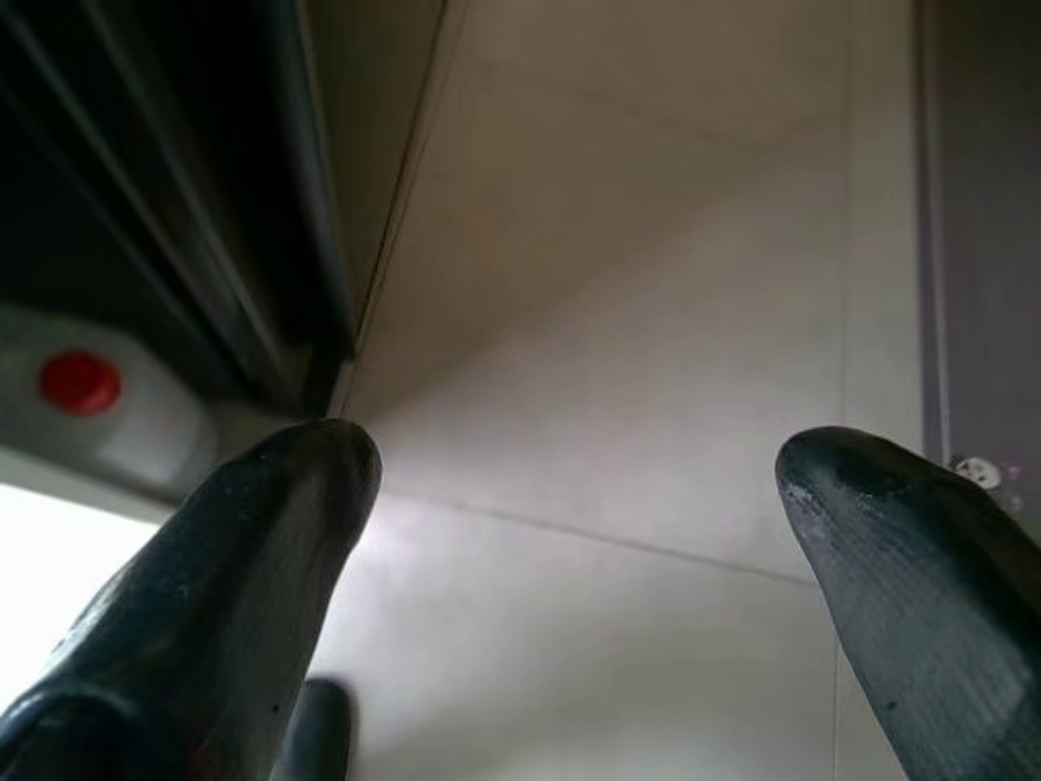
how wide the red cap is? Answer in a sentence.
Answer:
It's about 55 mm across.
